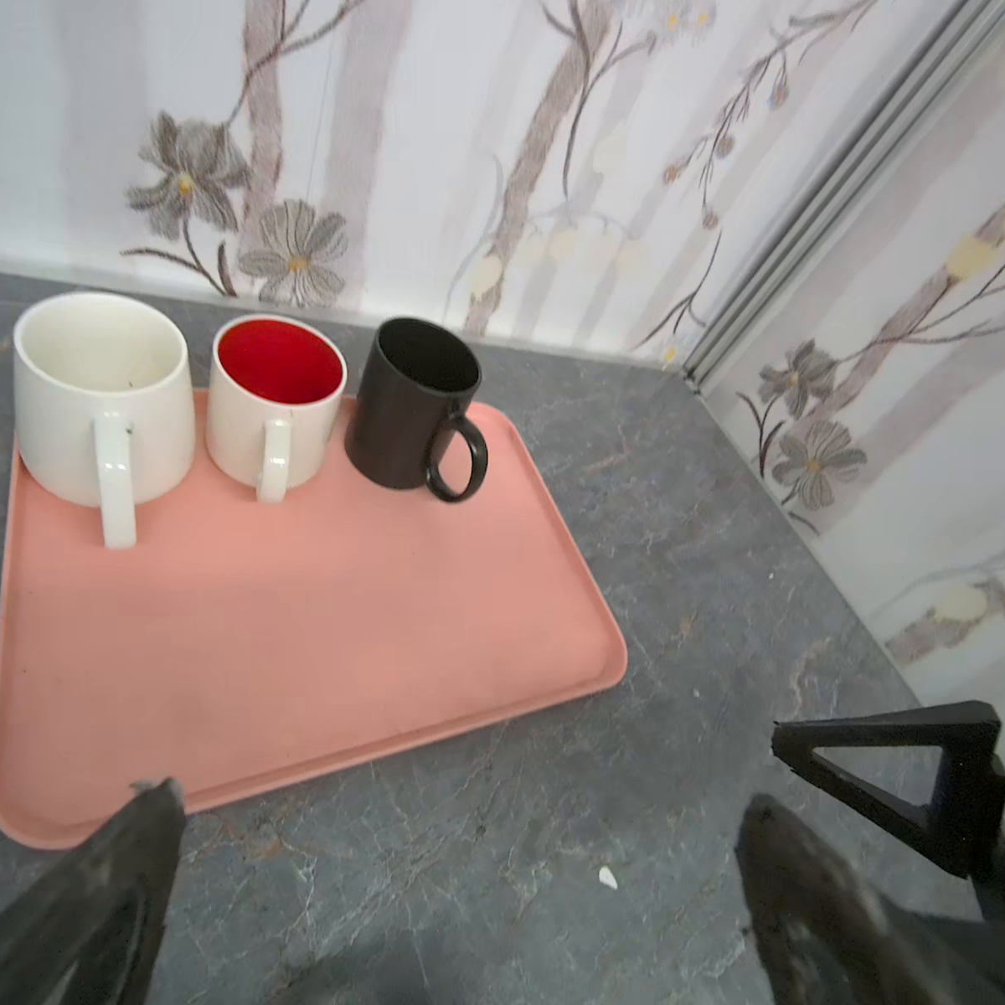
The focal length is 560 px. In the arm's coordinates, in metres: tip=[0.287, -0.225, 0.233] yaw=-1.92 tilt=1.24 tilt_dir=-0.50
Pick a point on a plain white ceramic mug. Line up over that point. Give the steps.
Plain white ceramic mug: at (106, 434)
Spot straight below the gripper: (252, 966)
Error right in the image ≈ -0.127 m
Error up in the image ≈ 0.191 m
Image right, in the arm's axes = (cos(yaw), sin(yaw)) = (cos(-1.92), sin(-1.92)) = (-0.342, -0.940)
Image up, in the arm's axes = (-sin(yaw), cos(yaw)) = (0.940, -0.342)
Move = error right × image right + error up × image up = -0.127 × (-0.342, -0.940) + 0.191 × (0.940, -0.342) = (0.223, 0.054) m
New position = tip + move = (0.287, -0.225) + (0.223, 0.054) = (0.510, -0.171) m
Length of the move = √(0.223² + 0.054²) = 0.229 m
Lined up before the move (within 0.02 m)? 0.229 ≥ 0.02, so no
